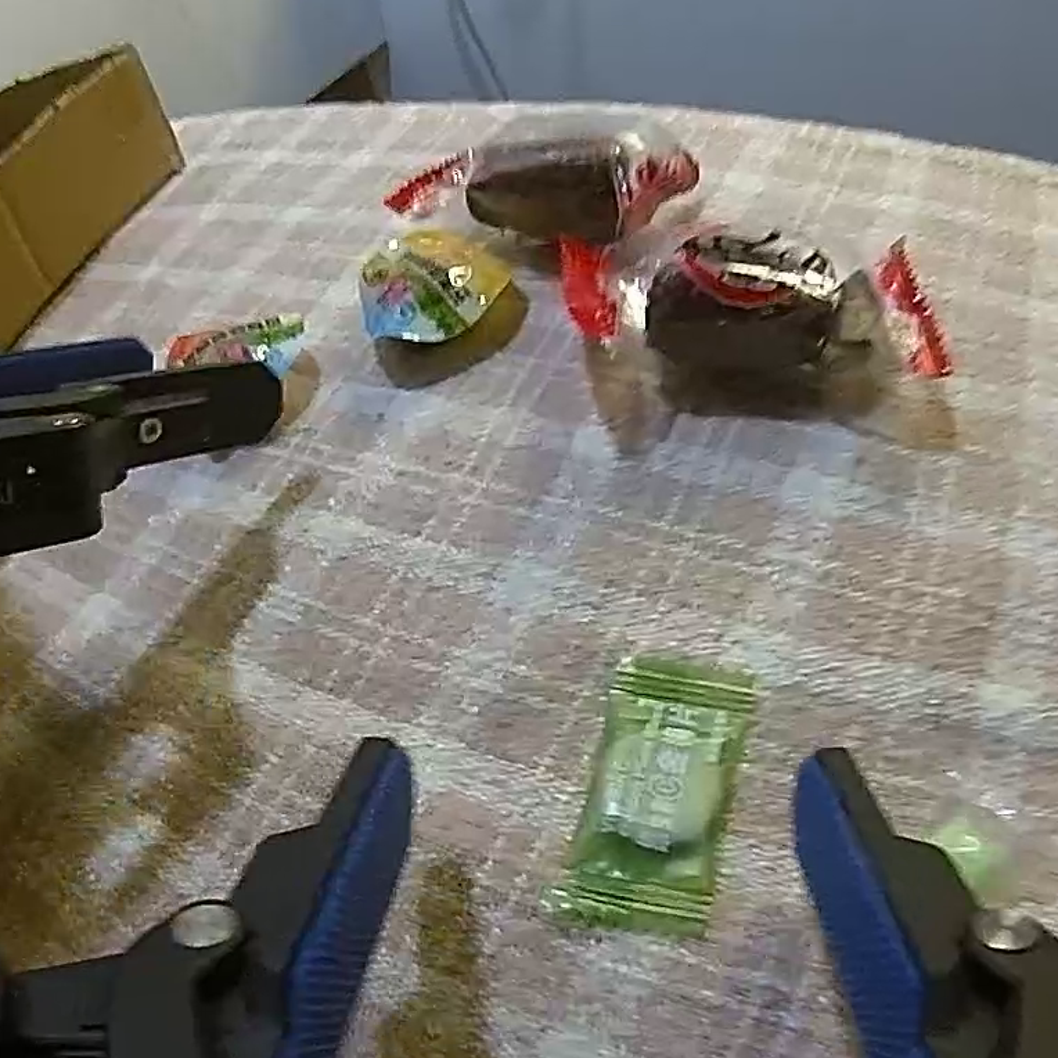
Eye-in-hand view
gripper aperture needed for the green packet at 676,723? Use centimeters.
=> Approximately 2.4 cm.
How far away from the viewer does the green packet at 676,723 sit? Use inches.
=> Approximately 5.6 in.
